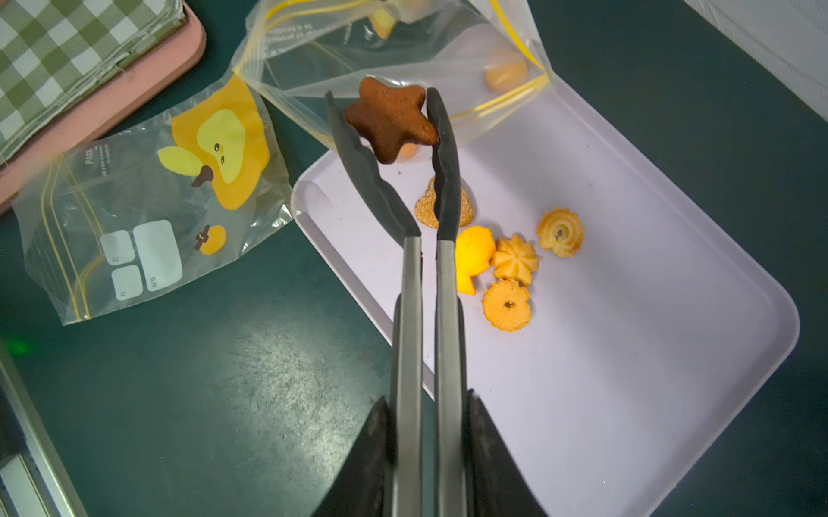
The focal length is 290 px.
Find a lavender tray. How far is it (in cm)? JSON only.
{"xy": [628, 380], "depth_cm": 24.2}
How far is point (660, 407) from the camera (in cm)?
23.7
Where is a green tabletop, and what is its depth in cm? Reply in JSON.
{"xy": [268, 358], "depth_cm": 26.1}
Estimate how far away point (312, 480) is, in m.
0.242
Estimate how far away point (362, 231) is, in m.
0.275
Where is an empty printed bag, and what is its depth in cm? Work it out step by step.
Location: (148, 201)
Edge pixels: (117, 133), (193, 280)
Apparent size = √((193 − 117)² + (280 − 133)²) = 165 px
Real size ≈ 17.3 cm
Depth = focal length × real size / apparent size = 290 × 17.3 / 165 = 30.4 cm
